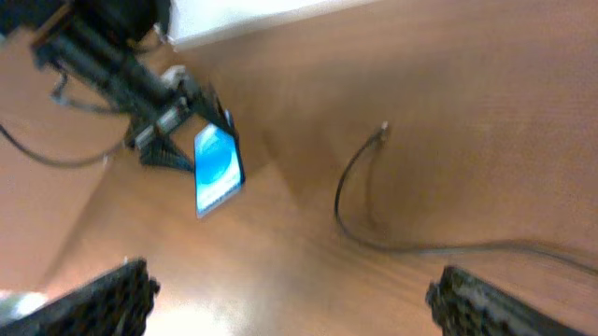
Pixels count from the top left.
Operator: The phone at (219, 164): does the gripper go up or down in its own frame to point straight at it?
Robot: down
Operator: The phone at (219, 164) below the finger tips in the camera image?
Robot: no
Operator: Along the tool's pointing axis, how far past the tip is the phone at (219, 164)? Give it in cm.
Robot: roughly 28.5 cm
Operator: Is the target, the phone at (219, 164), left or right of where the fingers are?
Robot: left
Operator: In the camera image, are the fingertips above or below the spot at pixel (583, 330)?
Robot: above
